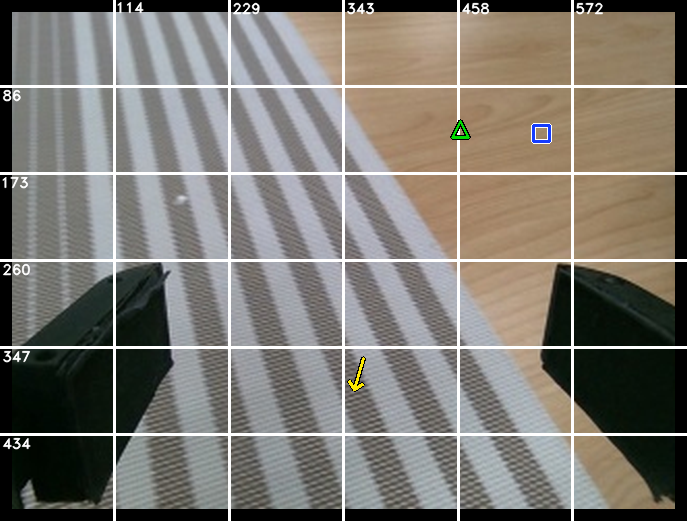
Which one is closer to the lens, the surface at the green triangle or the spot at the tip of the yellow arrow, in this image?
The spot at the tip of the yellow arrow.

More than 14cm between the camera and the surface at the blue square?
Yes.

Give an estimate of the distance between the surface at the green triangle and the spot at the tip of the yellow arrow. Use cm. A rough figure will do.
18cm.

